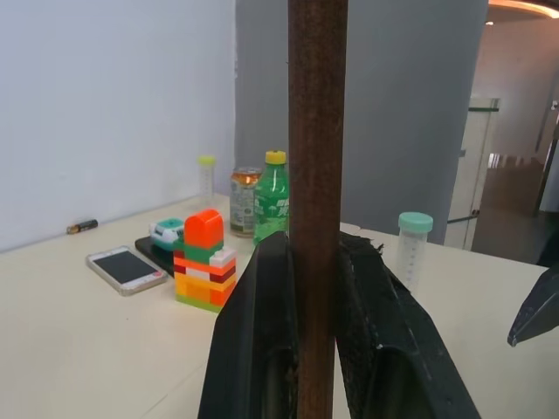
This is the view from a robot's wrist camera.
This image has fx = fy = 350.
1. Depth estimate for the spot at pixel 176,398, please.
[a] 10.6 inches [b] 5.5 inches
[a] 10.6 inches
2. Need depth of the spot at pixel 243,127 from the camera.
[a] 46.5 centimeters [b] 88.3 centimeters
[b] 88.3 centimeters
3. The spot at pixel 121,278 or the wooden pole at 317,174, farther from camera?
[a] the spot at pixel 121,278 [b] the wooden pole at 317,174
[a] the spot at pixel 121,278
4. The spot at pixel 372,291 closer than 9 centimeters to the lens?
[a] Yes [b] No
[a] Yes
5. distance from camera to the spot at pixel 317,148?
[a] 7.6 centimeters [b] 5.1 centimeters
[a] 7.6 centimeters
